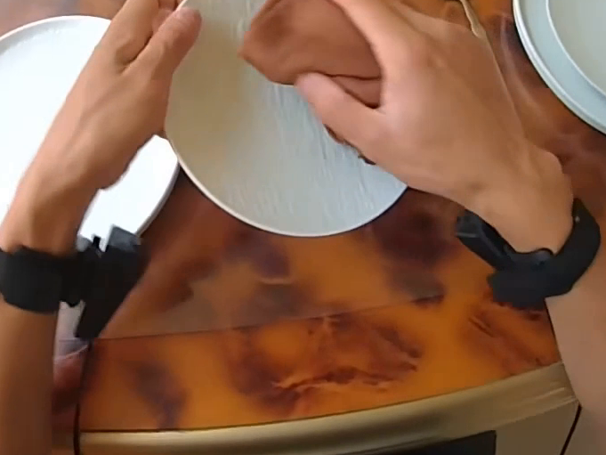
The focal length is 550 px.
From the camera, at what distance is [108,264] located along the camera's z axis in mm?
300

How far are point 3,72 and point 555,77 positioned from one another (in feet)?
1.52

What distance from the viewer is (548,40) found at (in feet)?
1.32

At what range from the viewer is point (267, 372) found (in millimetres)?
361

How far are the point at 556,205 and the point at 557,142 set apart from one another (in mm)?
161

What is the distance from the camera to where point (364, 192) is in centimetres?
33.1

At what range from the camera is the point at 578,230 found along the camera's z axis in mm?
273

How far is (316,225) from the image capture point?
0.31 meters

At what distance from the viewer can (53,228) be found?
0.26 meters

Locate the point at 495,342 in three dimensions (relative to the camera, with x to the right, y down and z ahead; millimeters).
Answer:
(137, 85, 367)

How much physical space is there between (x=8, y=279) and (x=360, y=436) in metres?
0.26

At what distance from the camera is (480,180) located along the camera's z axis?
26.3cm

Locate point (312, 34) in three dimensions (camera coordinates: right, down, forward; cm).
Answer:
(0.6, -10.0, 27.4)

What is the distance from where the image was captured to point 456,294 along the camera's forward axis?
0.38 m

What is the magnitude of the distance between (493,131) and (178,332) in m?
0.24

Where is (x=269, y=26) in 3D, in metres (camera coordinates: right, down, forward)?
(-0.017, -0.108, 0.281)
